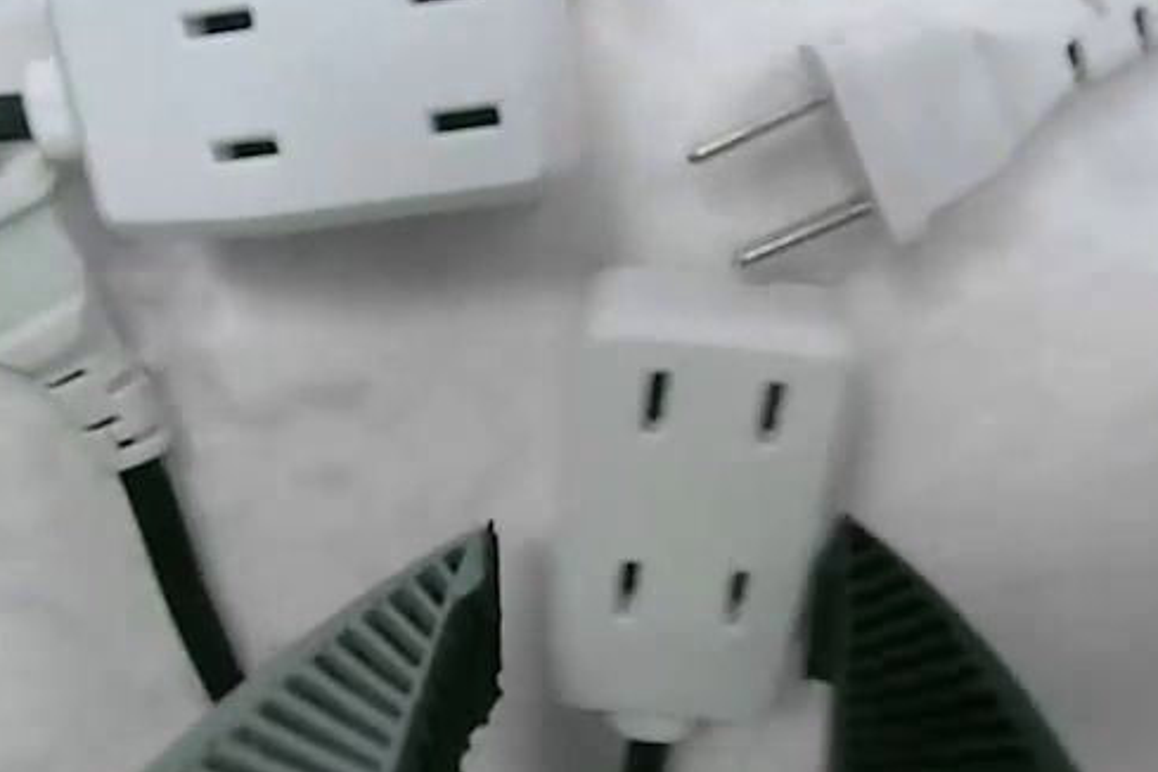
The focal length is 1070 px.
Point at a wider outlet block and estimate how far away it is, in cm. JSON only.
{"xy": [309, 74], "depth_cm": 9.7}
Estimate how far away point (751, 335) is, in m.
0.111
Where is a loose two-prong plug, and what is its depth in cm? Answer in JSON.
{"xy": [903, 133], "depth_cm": 10.7}
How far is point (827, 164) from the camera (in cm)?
10.9
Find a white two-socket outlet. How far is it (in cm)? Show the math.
Location: (692, 453)
Opposite edges: (559, 490), (834, 527)
Size in the image = √((834 - 559)² + (527 - 490)²) = 277 px
Physical size ≈ 3.1 cm
Distance = focal length × physical size / size in the image = 1070 × 3.1 / 277 = 12.0 cm
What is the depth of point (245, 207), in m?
0.100
